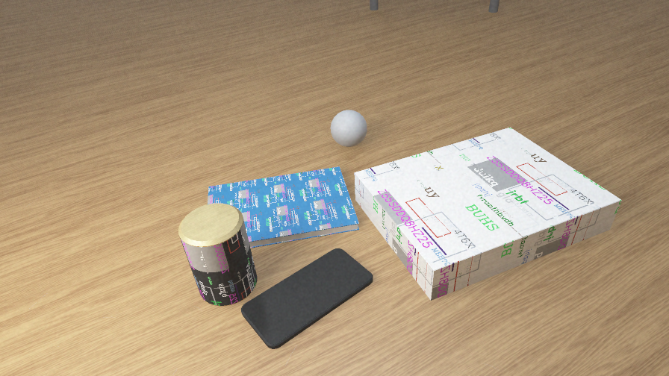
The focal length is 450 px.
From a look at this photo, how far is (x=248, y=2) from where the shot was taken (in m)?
1.678

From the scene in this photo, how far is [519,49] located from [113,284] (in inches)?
42.03

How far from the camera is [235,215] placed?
52.9cm

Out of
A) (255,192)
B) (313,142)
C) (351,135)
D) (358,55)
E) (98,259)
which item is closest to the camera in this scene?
(98,259)

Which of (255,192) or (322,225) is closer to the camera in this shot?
(322,225)

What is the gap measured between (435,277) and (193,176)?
1.530 ft

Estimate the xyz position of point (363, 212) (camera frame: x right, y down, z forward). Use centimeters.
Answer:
(4.5, 3.8, 68.8)

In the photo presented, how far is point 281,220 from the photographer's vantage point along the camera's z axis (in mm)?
666

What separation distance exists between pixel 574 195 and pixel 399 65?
0.631 m

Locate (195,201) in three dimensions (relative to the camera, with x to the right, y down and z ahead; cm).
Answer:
(-22.5, 2.2, 73.4)

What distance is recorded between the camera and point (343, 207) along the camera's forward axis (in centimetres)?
68.2

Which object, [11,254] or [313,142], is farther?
[313,142]

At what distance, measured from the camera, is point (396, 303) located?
55.0 centimetres

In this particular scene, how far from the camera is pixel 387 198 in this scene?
62.6cm

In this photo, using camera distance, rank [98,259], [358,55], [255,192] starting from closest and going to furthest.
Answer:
[98,259], [255,192], [358,55]

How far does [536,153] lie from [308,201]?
355mm

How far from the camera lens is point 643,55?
109.1 cm

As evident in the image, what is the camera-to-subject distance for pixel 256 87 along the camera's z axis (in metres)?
1.073

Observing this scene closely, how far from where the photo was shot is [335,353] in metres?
0.500

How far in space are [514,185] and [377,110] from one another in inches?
15.19

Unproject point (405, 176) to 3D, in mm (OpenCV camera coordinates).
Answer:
(104, -17, 665)

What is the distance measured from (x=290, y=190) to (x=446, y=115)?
15.06 inches

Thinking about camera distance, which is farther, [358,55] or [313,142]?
[358,55]
